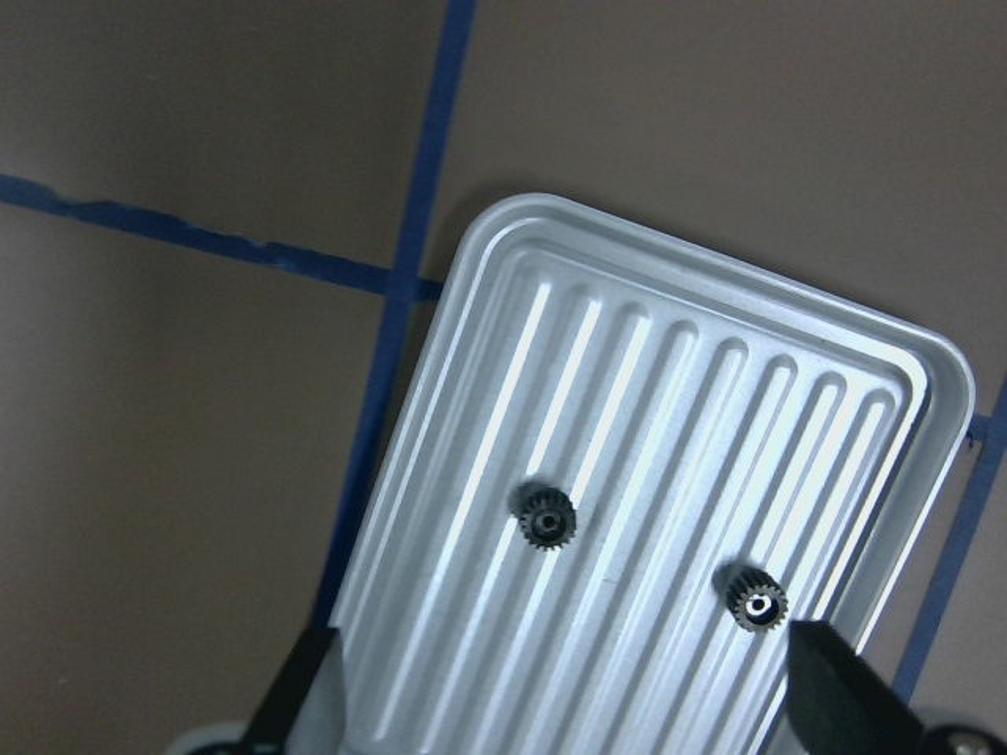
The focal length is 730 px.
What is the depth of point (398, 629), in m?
0.30
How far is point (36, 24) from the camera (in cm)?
25.8
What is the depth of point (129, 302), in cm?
27.5
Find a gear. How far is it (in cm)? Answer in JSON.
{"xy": [546, 518], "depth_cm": 28.4}
